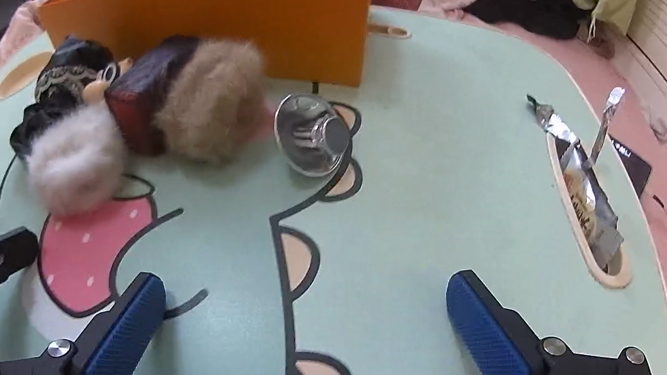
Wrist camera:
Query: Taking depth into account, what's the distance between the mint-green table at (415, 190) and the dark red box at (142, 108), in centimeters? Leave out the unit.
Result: 12.4
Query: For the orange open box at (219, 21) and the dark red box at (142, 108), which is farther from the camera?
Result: orange open box
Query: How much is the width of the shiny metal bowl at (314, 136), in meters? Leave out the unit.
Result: 0.037
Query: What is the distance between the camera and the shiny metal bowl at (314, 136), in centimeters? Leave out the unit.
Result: 13.9
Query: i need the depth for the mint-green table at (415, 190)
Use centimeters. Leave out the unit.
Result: 14.1
